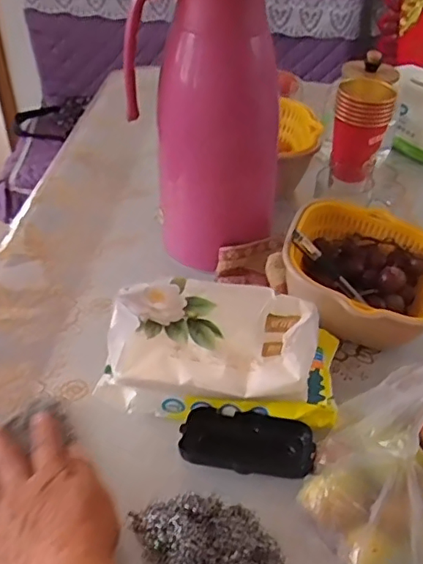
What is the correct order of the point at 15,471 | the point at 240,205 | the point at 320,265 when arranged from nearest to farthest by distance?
the point at 15,471 < the point at 320,265 < the point at 240,205

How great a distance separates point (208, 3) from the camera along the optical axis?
0.530m

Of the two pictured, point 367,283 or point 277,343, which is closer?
point 277,343

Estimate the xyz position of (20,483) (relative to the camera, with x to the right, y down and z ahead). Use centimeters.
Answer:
(-14.1, 15.2, 41.3)

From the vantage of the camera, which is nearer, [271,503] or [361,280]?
[271,503]

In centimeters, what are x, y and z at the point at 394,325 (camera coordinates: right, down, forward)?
(17.2, 4.2, 50.6)

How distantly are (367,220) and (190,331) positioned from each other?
0.286 meters

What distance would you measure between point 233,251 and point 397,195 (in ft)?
1.112

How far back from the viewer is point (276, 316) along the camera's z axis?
1.467 ft

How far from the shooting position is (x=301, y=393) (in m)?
0.443

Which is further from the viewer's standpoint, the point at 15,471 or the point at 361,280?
the point at 361,280

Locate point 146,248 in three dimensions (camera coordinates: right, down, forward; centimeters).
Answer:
(-7.5, -3.6, 68.4)

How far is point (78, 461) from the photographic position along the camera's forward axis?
0.430 m

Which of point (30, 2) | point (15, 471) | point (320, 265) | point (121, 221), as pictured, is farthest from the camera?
point (30, 2)

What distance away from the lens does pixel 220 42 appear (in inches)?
21.74

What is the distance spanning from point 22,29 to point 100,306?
4.181 feet

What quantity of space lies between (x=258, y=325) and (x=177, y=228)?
0.260 metres

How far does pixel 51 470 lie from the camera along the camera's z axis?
1.352ft

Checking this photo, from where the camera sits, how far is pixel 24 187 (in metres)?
1.398

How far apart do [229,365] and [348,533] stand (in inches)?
6.30

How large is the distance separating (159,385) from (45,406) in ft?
0.362

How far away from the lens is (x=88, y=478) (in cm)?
40.1

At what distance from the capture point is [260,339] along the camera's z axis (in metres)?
0.453
